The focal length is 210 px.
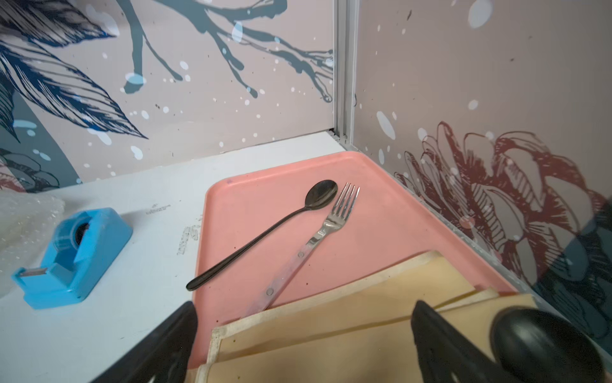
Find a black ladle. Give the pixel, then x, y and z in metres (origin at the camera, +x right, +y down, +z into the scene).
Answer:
(542,341), at (0.162, 0.096, 0.145)

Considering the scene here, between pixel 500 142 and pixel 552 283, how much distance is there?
144mm

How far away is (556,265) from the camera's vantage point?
0.697 feet

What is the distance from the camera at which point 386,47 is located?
14.35 inches

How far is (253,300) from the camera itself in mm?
200

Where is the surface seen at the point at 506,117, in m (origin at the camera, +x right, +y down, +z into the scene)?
(0.212, -0.070, 0.223)

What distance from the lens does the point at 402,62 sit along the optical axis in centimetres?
34.0

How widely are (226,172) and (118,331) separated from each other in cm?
25.4

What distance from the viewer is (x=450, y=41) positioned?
25.8 cm

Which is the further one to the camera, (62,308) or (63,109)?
(63,109)

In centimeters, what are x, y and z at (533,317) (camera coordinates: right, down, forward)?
(16.5, 8.5, 15.4)

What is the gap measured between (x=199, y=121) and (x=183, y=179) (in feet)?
0.47

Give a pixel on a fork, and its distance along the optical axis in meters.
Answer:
(320, 235), 0.251 meters

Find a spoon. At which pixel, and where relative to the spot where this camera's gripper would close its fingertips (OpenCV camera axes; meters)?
(265, 232), offset (-0.048, -0.002, 0.167)

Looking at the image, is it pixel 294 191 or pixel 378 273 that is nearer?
pixel 378 273

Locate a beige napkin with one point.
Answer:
[364, 311]

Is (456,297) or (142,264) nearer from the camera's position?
(456,297)

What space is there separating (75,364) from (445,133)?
45.3 centimetres

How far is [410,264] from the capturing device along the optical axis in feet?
0.67

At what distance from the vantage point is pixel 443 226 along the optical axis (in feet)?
0.79

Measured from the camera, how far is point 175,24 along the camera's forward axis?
1.257 feet
